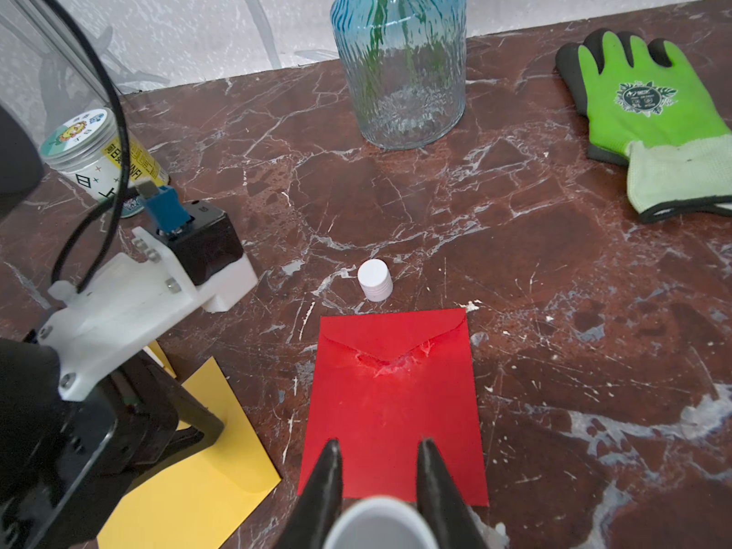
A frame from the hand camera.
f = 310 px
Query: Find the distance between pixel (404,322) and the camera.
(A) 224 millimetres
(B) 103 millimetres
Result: (A) 224 millimetres
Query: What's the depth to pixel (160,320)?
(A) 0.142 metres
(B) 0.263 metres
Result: (A) 0.142 metres
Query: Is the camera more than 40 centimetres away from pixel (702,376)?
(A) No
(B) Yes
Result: (A) No
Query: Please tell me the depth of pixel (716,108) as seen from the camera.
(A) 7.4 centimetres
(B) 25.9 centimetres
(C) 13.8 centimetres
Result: (B) 25.9 centimetres
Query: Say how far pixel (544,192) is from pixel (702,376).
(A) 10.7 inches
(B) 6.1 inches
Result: (B) 6.1 inches
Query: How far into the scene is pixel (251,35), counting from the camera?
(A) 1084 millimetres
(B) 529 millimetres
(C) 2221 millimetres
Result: (B) 529 millimetres
